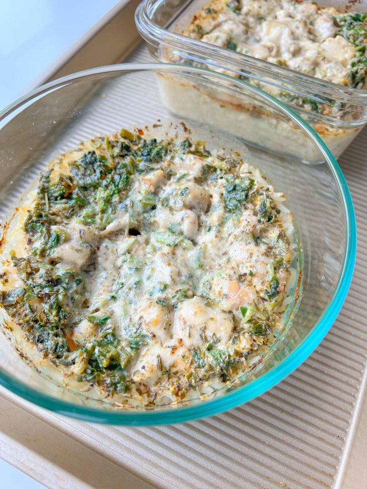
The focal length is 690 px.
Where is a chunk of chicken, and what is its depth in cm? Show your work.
Pixel: (201, 323)
Endpoints: (174, 319), (233, 327)
Size in the image = √((233 − 174)² + (327 − 319)²) = 60 px
Physical size ≈ 2.8 cm
Depth = focal length × physical size / size in the image = 690 × 2.8 / 60 = 32.2 cm
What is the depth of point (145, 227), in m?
0.382
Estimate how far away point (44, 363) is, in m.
0.330
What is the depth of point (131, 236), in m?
0.374
